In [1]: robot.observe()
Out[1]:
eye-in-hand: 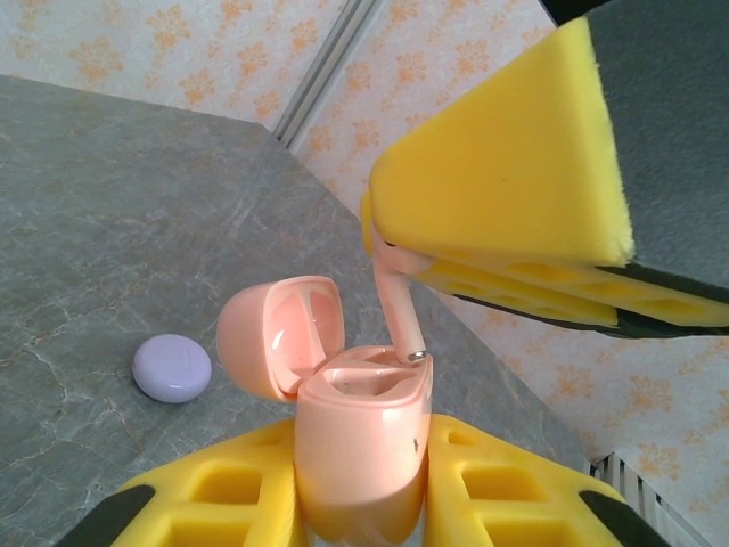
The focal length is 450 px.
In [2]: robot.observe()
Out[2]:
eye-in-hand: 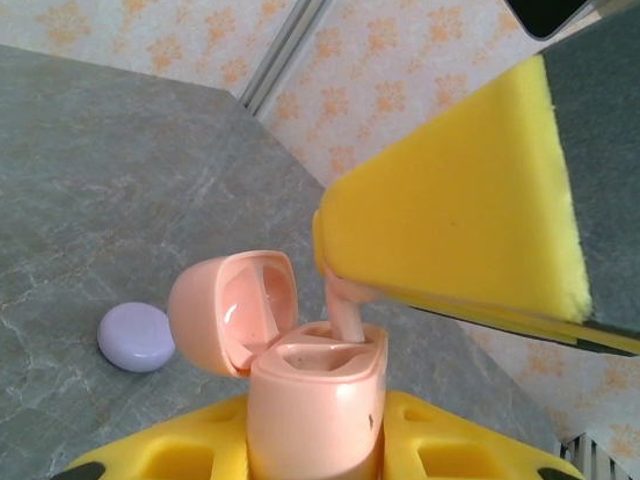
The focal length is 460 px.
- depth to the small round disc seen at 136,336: 28.2 centimeters.
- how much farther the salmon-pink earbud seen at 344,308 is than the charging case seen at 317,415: 2.4 centimeters.
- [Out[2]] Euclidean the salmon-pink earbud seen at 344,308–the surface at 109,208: 35.1 centimeters.
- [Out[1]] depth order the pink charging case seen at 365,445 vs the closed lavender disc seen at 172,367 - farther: The closed lavender disc.
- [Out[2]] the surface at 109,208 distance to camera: 38.5 centimeters.
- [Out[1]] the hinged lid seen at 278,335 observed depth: 7.8 centimeters.
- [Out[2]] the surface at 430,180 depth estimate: 6.7 centimeters.
